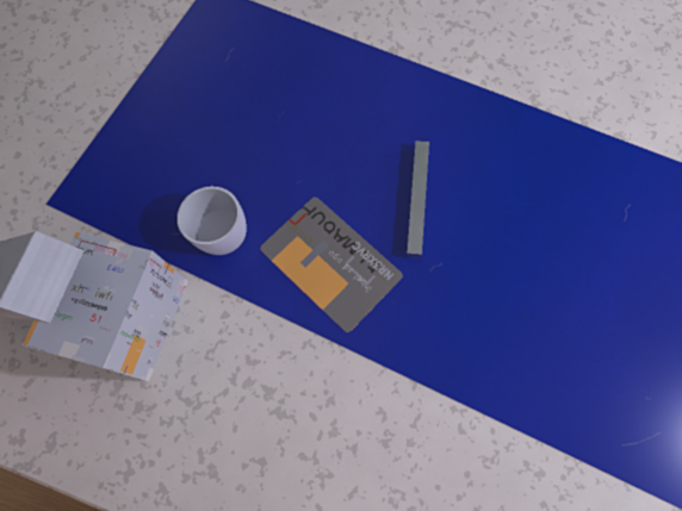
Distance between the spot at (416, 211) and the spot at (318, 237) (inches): 2.7
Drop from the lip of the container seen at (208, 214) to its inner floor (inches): 1.1
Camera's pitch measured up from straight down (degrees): 19
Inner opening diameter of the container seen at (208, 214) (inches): 1.5
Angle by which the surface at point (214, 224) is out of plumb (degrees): 90
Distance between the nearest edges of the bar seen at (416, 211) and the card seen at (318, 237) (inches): 0.4
